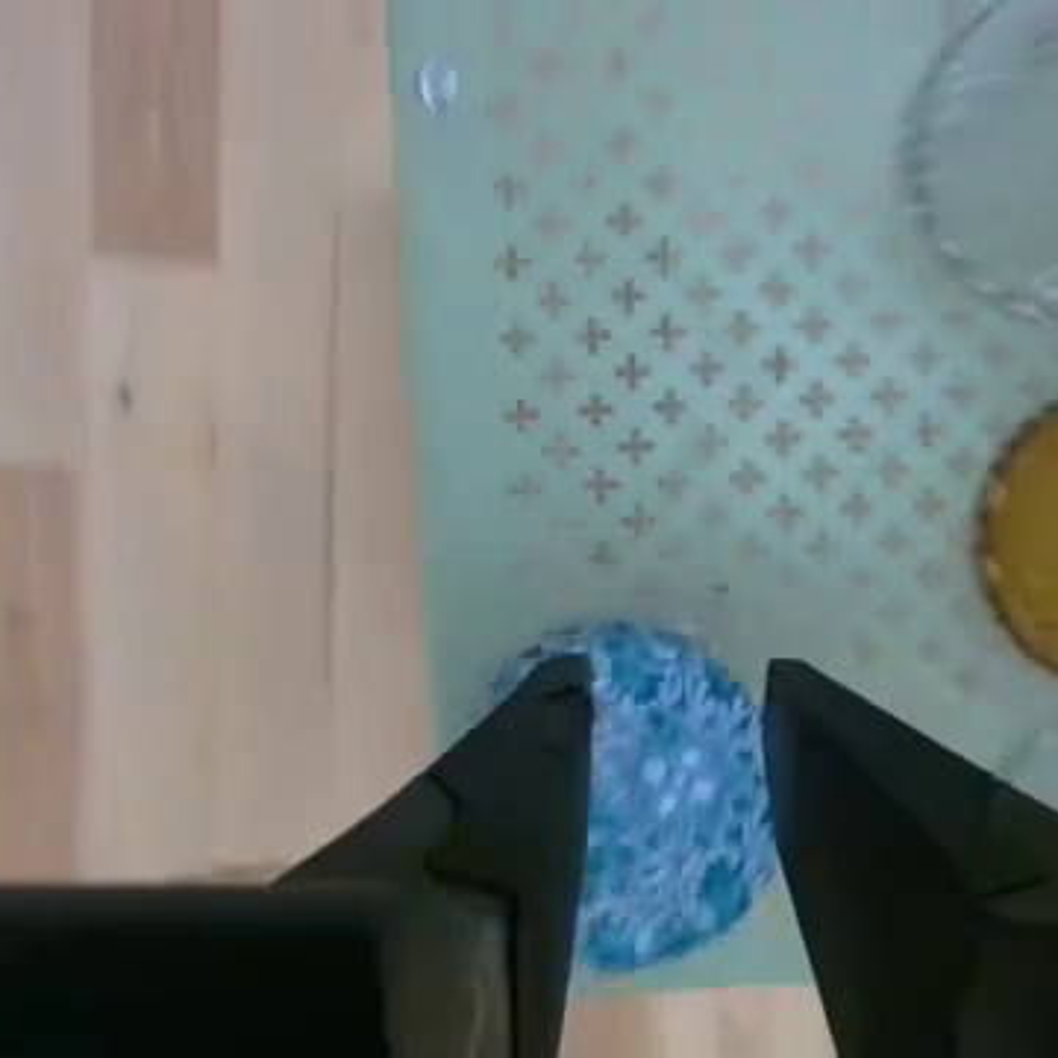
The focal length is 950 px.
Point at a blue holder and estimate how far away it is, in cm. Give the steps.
Position in the image: (642, 794)
Endpoints: (598, 621), (702, 943)
Size in the image = sqrt((702 - 598)**2 + (943 - 621)**2) = 338 px
Physical size ~ 7.0 cm
Distance from the camera = focal length * physical size / size in the image = 950 * 7.0 / 338 = 19.7 cm
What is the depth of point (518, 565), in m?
0.202
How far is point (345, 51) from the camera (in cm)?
33.9
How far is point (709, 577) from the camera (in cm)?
20.4
